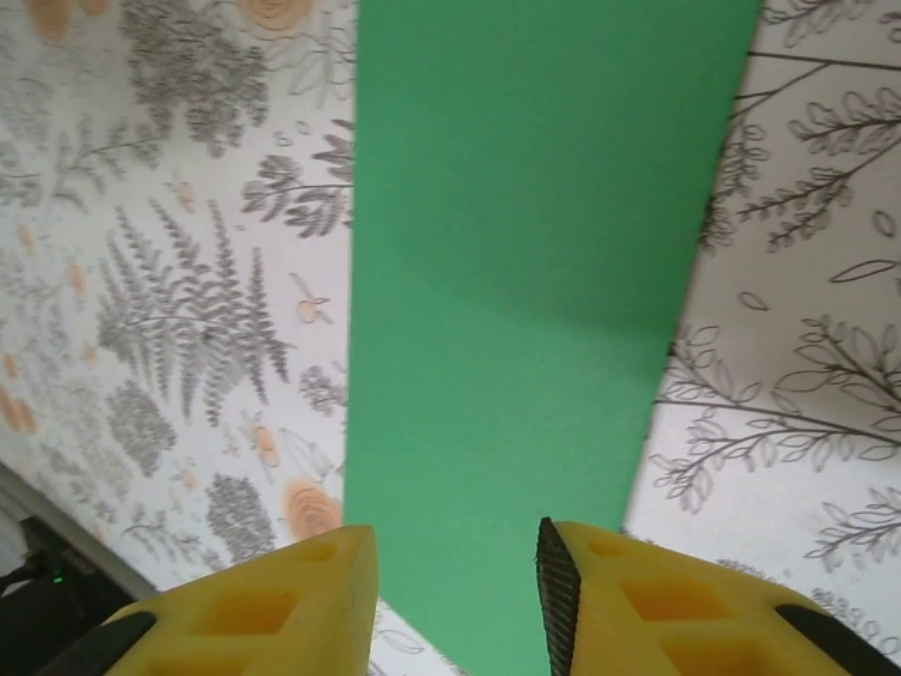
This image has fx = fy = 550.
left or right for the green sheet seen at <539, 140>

Right.

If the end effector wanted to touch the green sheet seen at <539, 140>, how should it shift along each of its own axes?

Right by 1.8cm, up by 6.0cm and forward by 6.0cm.

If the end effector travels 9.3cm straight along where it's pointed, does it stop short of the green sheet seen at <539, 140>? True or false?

False.

